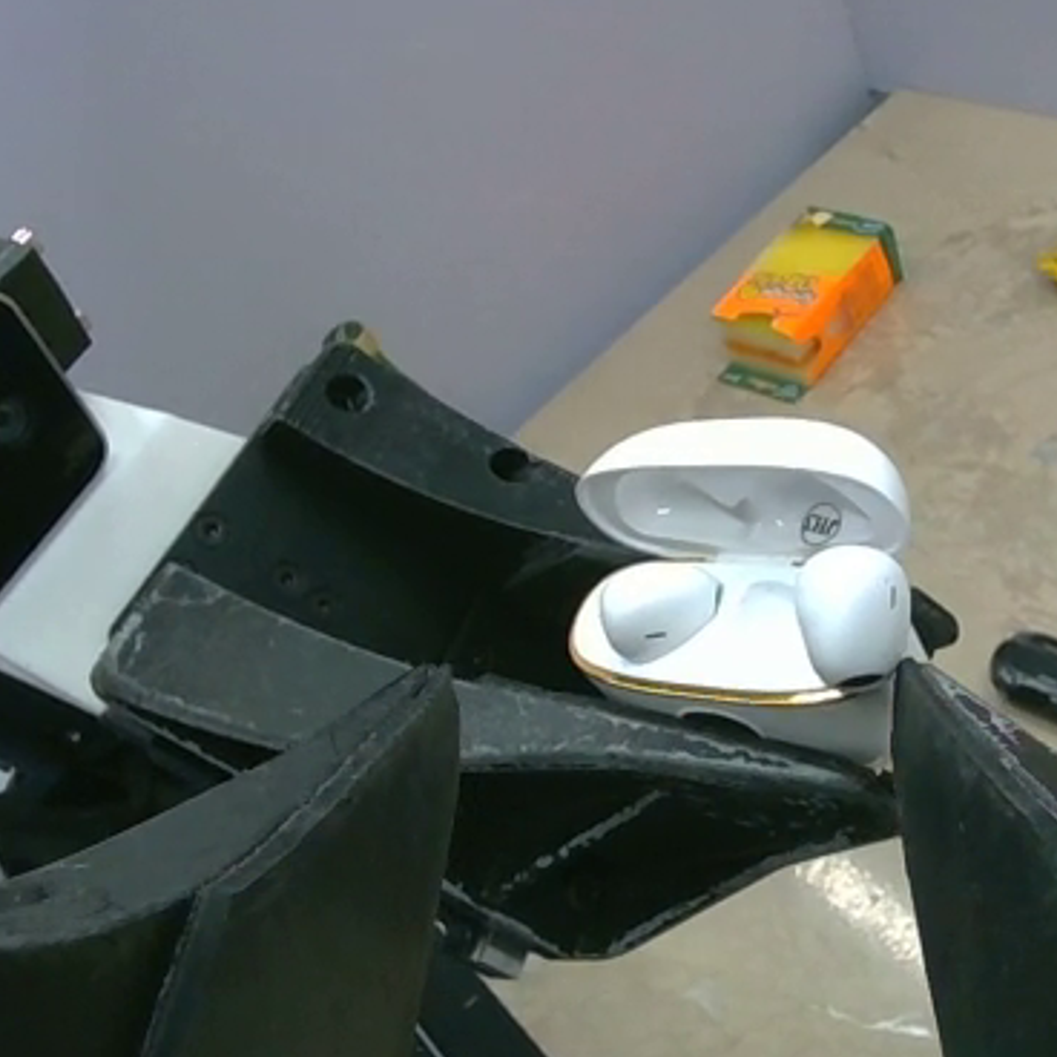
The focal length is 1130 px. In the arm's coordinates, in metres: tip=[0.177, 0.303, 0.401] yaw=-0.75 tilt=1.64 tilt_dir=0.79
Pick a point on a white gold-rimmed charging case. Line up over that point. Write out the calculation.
White gold-rimmed charging case: at (745, 498)
Going straight down, the gripper lands at: (716, 762)
Offset right in the image: about 0.013 m
Offset up in the image: about 0.029 m
Image right, in the arm's axes = (cos(yaw), sin(yaw)) = (cos(-0.75), sin(-0.75)) = (0.732, -0.682)
Image up, in the arm's axes = (-sin(yaw), cos(yaw)) = (0.682, 0.732)
Move = offset right * image right + offset up * image up = 0.013 * (0.732, -0.682) + 0.029 * (0.682, 0.732) = (0.029, 0.012) m
Target = tip + move = (0.177, 0.303) + (0.029, 0.012) = (0.206, 0.315) m
Distance to move = sqrt(0.029^2 + 0.012^2) = 0.031 m
Lined up to begin with (within 0.02 m)? 0.031 >= 0.02, so no
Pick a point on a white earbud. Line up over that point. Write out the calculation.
White earbud: at (851, 590)
Going straight down, the gripper lands at: (716, 762)
Offset right in the image: about 0.026 m
Offset up in the image: about 0.007 m
Image right, in the arm's axes = (cos(yaw), sin(yaw)) = (cos(-0.75), sin(-0.75)) = (0.732, -0.682)
Image up, in the arm's axes = (-sin(yaw), cos(yaw)) = (0.682, 0.732)
Move = offset right * image right + offset up * image up = 0.026 * (0.732, -0.682) + 0.007 * (0.682, 0.732) = (0.024, -0.013) m
Target = tip + move = (0.177, 0.303) + (0.024, -0.013) = (0.201, 0.290) m
Distance to move = sqrt(0.024^2 + (-0.013)^2) = 0.027 m
Lined up to begin with (within 0.02 m)? 0.027 >= 0.02, so no
